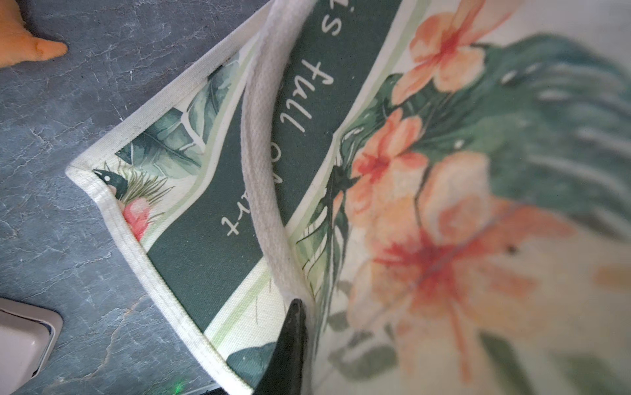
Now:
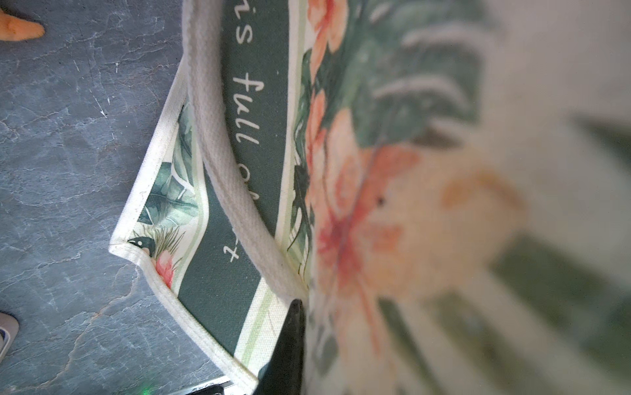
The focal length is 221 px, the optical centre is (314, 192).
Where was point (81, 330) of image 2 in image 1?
[116, 325]
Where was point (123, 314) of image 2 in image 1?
[151, 310]
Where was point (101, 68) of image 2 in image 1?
[117, 77]
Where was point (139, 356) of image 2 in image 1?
[169, 351]
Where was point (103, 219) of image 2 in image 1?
hidden
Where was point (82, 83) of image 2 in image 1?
[102, 93]
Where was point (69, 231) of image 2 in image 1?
[100, 232]
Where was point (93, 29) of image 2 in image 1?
[109, 42]
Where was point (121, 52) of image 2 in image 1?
[134, 60]
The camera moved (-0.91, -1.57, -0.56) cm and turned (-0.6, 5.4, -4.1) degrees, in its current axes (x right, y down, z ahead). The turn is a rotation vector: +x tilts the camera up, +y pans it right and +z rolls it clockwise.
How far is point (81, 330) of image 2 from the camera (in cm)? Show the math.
In image 1: (116, 325)
Lens distortion: small, but non-square pixels can throw off triangulation
Estimated depth ≈ 23.7 cm
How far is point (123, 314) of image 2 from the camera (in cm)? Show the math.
In image 1: (151, 310)
Lens distortion: small, but non-square pixels can throw off triangulation
Estimated depth ≈ 24.8 cm
